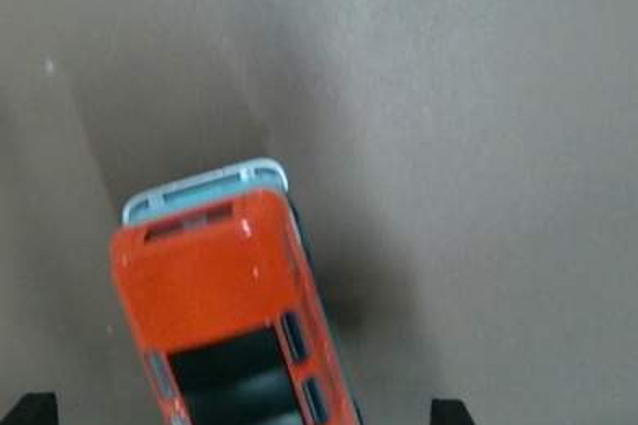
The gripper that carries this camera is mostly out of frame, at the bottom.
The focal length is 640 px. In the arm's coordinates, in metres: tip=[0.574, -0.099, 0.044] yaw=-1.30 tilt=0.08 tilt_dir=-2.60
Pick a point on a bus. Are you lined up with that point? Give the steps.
Bus: pixel (244, 380)
Going straight down, the gripper lands at: (250, 414)
Error right in the picture ≈ 0.000 m
Error up in the picture ≈ 0.014 m
Picture right, in the arm's axes = (cos(yaw), sin(yaw)) = (cos(-1.30), sin(-1.30)) = (0.267, -0.964)
Picture up, in the arm's axes = (-sin(yaw), cos(yaw)) = (0.964, 0.267)
Move = error right × picture right + error up × picture up = 0.000 × (0.267, -0.964) + 0.014 × (0.964, 0.267) = (0.013, 0.004) m
Target = tip + move = (0.574, -0.099) + (0.013, 0.004) = (0.587, -0.095) m
Distance to move = √(0.013² + 0.004²) = 0.014 m
Lined up (within 0.02 m)? 0.014 < 0.02, so yes
